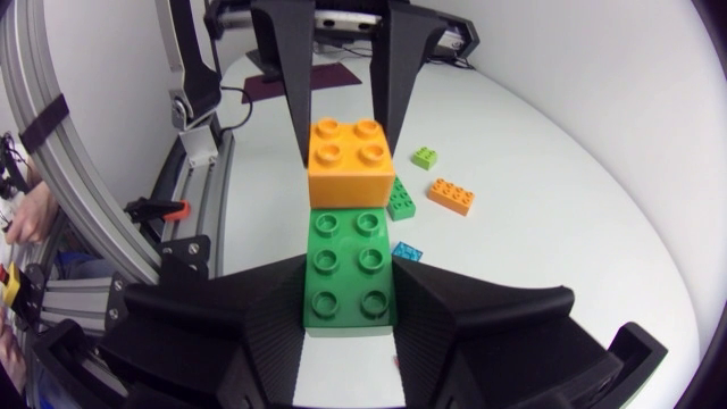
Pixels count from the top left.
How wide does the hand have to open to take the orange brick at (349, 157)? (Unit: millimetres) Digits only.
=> 30
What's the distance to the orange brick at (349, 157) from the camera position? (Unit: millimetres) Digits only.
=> 96
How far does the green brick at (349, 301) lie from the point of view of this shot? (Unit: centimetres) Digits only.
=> 8.9
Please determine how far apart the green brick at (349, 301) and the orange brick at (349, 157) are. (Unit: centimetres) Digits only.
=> 5.4
